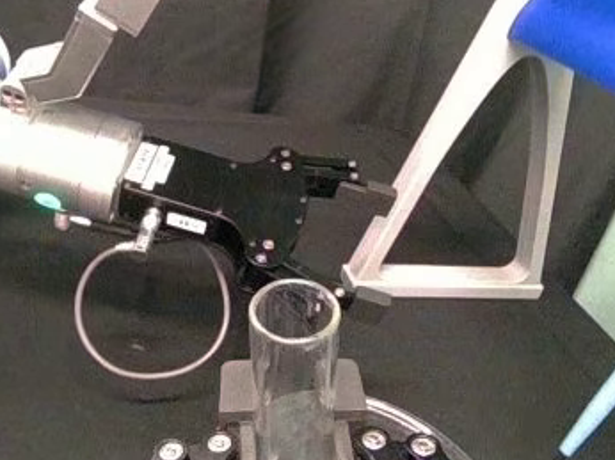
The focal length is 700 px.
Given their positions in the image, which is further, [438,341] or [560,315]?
[560,315]

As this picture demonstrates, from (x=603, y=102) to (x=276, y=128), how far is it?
1.327ft

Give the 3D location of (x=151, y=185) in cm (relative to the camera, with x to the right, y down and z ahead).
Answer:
(-8.1, -2.3, 35.9)

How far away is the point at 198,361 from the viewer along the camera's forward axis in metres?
0.391

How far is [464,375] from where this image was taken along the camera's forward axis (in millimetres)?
492

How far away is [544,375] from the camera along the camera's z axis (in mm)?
511

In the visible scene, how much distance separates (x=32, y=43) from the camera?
0.740 m

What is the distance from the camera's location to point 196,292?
1.604 feet

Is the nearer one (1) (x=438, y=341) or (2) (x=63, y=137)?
(2) (x=63, y=137)

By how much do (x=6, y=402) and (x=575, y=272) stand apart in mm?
827

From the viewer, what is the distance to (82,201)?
14.10 inches

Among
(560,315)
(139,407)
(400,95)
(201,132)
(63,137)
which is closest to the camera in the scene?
(63,137)

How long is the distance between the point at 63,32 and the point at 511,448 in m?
0.601

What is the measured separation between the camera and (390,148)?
826 mm

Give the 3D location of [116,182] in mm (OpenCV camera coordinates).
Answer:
(-98, -25, 353)

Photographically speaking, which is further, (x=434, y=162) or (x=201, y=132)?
(x=201, y=132)

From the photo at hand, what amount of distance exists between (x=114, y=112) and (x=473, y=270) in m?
0.425

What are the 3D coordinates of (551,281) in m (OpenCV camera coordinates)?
(0.206, 0.042, 0.625)

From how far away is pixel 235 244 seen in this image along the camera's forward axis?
1.204ft

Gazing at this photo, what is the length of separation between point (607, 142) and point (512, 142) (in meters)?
0.110

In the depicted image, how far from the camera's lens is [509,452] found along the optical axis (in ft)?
1.448

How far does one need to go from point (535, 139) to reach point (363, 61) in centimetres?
35.2

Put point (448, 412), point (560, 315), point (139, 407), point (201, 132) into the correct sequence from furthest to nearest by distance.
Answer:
point (201, 132), point (560, 315), point (448, 412), point (139, 407)
